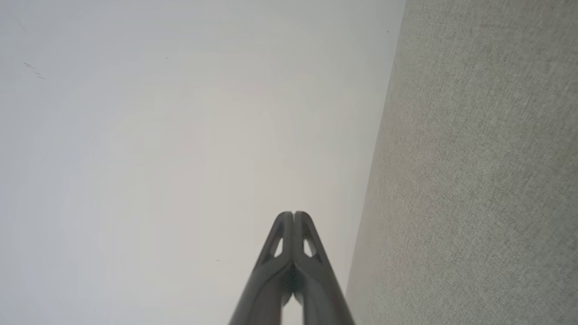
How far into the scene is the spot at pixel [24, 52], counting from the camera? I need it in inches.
21.3 in
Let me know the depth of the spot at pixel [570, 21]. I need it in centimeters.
12.7 cm
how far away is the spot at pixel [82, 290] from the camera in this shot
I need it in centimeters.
83.3 cm
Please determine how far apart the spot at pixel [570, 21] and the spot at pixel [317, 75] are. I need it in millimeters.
473 mm
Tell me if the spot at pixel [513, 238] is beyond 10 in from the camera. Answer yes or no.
No
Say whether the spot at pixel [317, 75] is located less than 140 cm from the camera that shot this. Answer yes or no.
Yes
